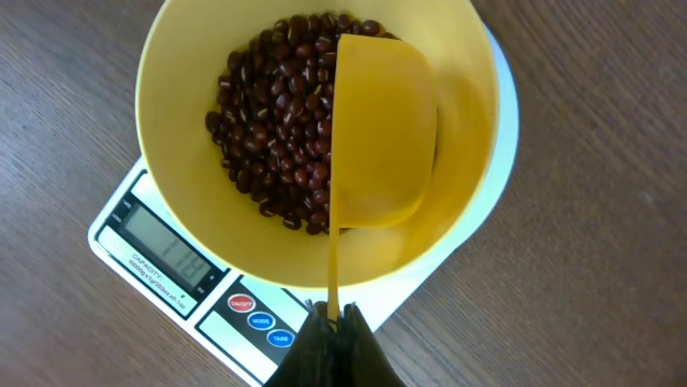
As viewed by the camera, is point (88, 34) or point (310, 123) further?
point (88, 34)

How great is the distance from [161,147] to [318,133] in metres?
0.059

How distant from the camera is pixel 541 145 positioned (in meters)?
0.196

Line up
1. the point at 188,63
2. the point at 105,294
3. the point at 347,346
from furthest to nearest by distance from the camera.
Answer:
the point at 105,294
the point at 188,63
the point at 347,346

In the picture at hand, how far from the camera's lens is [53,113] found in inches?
7.84

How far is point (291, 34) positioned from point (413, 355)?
18.6 centimetres

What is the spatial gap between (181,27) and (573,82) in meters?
0.199

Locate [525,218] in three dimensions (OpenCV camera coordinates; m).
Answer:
(0.106, 0.015, 0.200)

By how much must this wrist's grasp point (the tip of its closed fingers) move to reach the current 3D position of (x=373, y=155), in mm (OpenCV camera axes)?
(10, -46, 7)

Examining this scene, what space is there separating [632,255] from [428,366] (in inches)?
5.33

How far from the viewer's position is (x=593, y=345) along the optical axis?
20.6cm

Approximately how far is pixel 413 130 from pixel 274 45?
0.252 feet

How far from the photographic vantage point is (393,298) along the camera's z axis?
18.2 cm

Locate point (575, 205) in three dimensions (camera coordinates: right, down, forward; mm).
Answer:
(135, 7, 199)

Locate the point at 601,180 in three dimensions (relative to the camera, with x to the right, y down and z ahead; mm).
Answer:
(149, -7, 197)

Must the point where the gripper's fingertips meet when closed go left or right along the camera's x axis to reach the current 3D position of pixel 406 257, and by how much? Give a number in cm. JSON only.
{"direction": "right", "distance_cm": 2.4}

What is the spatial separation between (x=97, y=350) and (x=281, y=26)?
22.0cm

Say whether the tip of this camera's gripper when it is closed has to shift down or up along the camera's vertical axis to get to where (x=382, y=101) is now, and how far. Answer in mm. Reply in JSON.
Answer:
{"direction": "up", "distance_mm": 62}

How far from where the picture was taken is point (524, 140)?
0.643ft

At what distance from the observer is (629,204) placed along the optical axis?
19.8 centimetres

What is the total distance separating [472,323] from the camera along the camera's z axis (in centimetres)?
20.6

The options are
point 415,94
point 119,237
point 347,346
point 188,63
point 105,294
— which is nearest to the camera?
point 347,346

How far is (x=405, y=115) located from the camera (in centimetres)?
10.4

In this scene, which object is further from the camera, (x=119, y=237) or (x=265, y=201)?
(x=119, y=237)

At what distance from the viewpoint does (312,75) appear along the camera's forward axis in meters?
0.143

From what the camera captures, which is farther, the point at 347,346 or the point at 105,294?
the point at 105,294

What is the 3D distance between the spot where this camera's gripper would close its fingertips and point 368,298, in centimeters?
8.9
